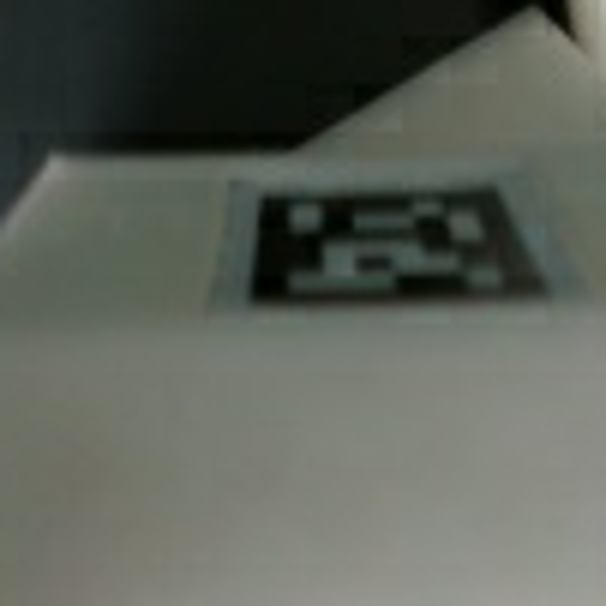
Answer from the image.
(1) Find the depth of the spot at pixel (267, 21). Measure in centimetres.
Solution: roughly 21.4 centimetres
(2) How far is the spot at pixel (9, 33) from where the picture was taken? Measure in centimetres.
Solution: roughly 21.4 centimetres
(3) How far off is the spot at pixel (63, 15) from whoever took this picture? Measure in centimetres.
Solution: roughly 21.4 centimetres
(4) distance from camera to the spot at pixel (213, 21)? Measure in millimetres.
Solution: roughly 214 millimetres
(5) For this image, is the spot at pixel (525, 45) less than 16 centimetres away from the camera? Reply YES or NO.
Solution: NO
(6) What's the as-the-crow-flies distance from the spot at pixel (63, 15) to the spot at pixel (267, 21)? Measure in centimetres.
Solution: roughly 4.5 centimetres
